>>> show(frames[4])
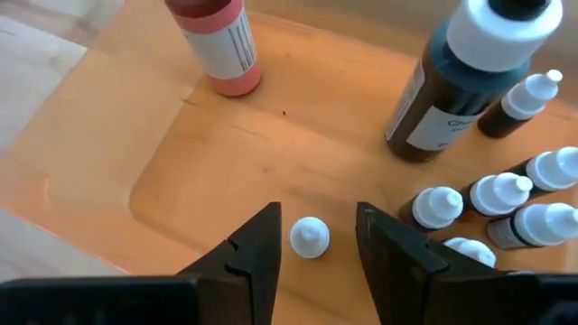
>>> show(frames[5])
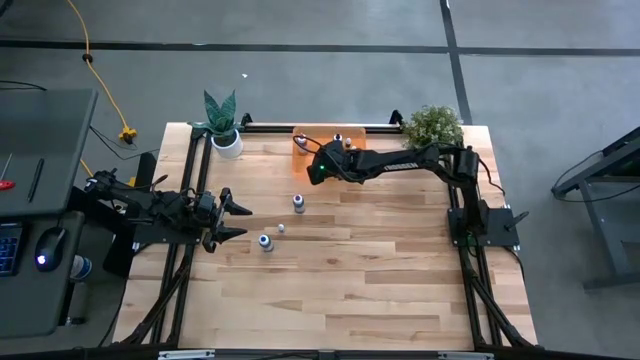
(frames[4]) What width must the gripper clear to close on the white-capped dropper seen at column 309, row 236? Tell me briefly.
Measured across, the white-capped dropper seen at column 309, row 236 comes to 2.0cm.
